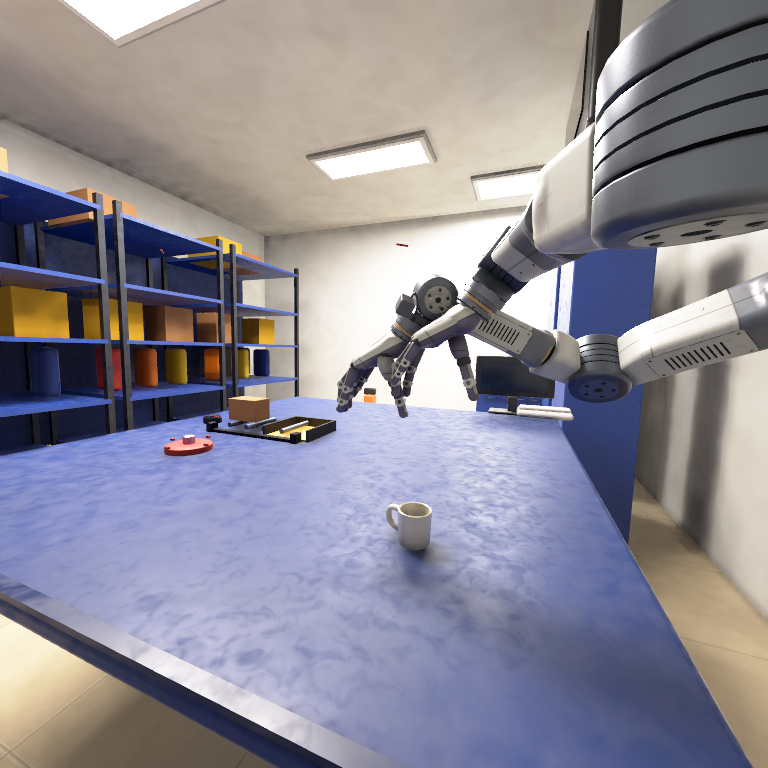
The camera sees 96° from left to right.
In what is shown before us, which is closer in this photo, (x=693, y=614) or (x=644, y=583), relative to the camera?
(x=644, y=583)

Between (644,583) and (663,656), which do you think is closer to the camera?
(663,656)

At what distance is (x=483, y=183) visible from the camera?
4.260m

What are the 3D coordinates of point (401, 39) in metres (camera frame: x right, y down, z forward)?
(0.121, -2.376, 2.375)

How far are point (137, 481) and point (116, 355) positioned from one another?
332.0 centimetres

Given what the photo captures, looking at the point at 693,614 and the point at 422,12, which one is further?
the point at 422,12

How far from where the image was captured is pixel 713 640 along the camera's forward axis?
136.8cm

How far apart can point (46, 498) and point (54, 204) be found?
323.9 cm

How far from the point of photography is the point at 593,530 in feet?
2.201

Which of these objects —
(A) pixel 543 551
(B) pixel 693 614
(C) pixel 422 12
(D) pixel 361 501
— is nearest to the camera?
(A) pixel 543 551

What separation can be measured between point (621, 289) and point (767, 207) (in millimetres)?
2078

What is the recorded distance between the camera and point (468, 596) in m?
0.483

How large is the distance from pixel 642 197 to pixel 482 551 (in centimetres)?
57.5

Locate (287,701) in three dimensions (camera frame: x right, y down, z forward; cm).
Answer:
(-9.4, 30.8, 33.5)

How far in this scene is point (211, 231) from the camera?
5.575 meters

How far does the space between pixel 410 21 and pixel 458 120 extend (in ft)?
3.575

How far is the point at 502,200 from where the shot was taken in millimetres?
4869

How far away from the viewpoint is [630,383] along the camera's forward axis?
1.845 feet

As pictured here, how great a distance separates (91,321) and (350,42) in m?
3.310

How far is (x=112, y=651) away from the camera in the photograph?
1.253 feet

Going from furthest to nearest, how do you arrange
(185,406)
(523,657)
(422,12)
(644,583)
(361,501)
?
(185,406) > (422,12) > (361,501) > (644,583) > (523,657)

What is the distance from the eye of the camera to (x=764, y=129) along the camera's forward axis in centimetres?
13.4

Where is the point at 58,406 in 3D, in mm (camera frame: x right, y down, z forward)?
(-2517, 174, 2663)
